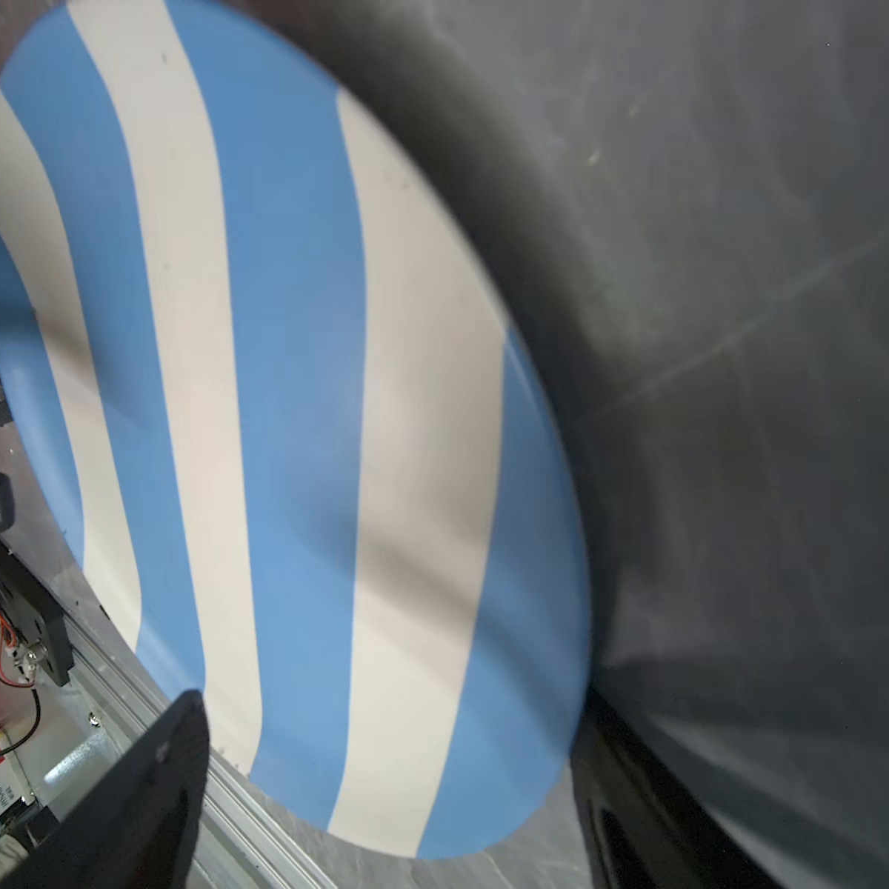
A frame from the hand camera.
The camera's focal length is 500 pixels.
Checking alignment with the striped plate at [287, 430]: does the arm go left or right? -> Left
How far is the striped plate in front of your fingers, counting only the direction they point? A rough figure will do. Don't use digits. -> Three centimetres
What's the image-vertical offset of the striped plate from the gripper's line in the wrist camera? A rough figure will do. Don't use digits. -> Up by four centimetres
